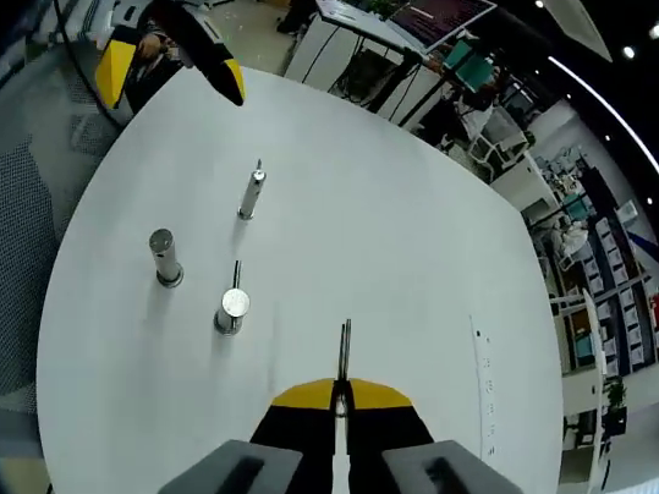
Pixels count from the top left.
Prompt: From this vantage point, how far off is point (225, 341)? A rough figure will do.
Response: ~203 mm

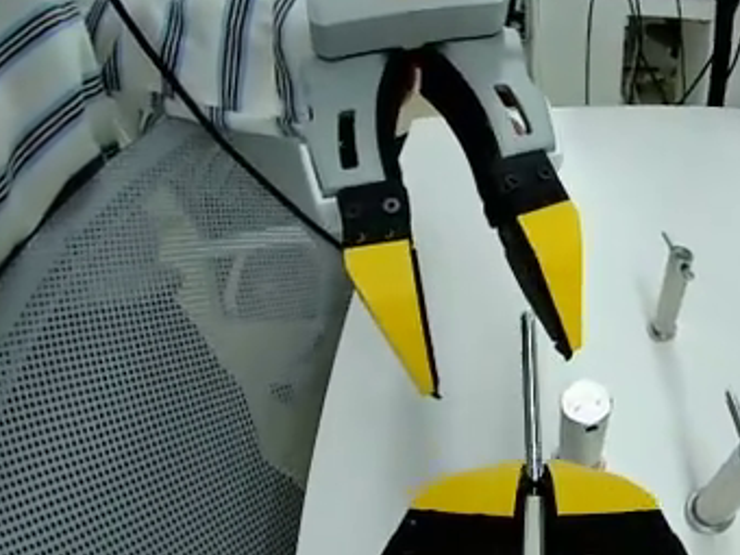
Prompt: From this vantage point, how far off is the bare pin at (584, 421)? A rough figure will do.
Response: ~148 mm

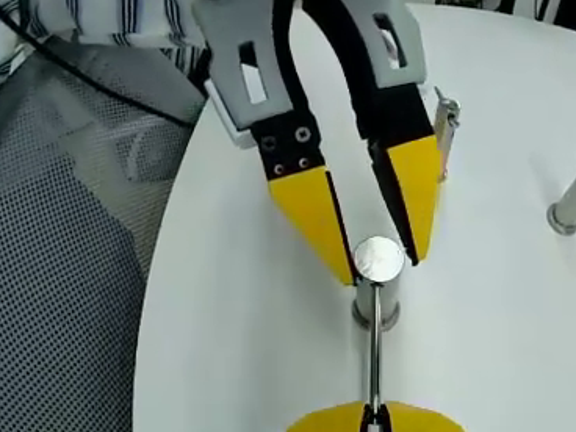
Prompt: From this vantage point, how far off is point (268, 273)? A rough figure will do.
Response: ~201 mm

